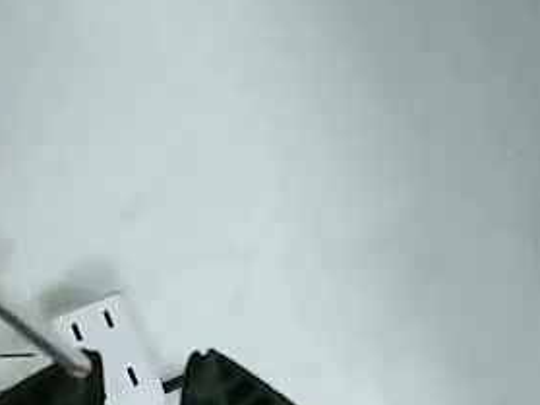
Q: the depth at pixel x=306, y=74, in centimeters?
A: Around 37.6 cm.
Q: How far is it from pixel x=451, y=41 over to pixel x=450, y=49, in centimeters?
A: Approximately 0.4 cm.
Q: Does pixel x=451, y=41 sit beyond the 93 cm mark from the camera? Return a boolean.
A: false
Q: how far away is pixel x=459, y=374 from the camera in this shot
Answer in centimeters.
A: Around 35.3 cm.
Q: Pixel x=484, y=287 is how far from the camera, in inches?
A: I'd say 14.5 in.
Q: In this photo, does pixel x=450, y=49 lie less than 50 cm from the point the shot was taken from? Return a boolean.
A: true
